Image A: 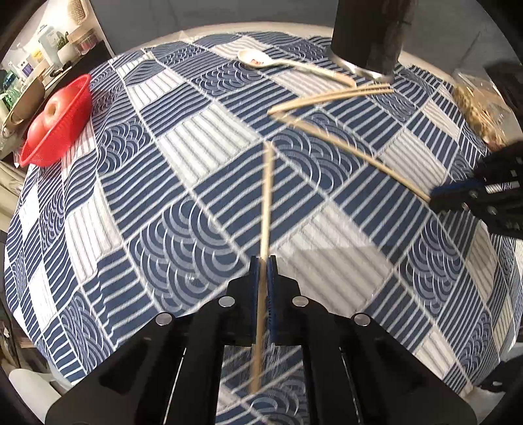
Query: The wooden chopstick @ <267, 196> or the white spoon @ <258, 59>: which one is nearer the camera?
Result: The wooden chopstick
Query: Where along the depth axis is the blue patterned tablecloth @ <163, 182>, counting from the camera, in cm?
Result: 15.2 cm
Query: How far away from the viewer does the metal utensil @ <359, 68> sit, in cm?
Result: 19.8 cm
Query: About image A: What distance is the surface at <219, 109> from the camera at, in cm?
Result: 18.0 cm
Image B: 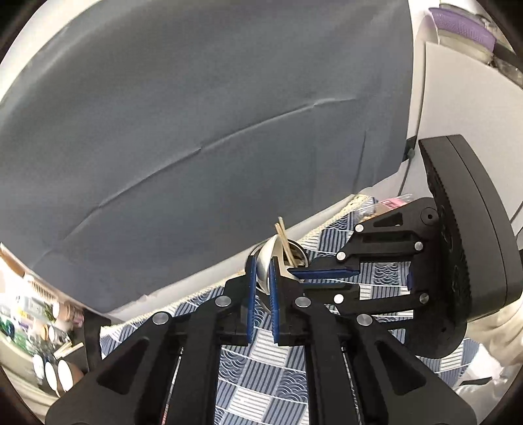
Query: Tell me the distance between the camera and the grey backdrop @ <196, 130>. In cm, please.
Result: 26.7 cm
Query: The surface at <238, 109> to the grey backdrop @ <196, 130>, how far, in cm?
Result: 7.1 cm
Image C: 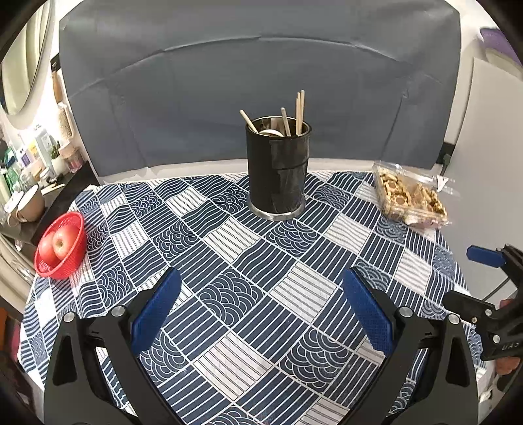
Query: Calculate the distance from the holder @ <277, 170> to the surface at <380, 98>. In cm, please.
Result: 35.0 cm
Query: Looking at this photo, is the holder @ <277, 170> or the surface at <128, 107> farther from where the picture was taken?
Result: The surface at <128, 107>
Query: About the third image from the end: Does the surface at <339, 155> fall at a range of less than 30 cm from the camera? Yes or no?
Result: Yes
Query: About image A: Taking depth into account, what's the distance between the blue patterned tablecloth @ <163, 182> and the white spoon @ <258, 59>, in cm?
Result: 20.1 cm
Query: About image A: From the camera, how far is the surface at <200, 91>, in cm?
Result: 19.4 cm
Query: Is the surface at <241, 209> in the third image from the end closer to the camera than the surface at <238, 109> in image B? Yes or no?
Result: Yes
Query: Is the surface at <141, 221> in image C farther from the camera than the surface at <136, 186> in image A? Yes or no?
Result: Yes
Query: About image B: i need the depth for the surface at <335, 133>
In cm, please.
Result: 37.2 cm
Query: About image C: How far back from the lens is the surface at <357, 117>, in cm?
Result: 41.4 cm
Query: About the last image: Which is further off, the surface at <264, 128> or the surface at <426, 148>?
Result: The surface at <426, 148>
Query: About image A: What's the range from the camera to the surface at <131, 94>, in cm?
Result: 20.6 cm
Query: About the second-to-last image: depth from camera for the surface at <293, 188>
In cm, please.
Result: 43.5 cm
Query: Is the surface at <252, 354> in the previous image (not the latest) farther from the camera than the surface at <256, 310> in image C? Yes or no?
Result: Yes
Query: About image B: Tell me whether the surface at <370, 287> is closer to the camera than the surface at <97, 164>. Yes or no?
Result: No
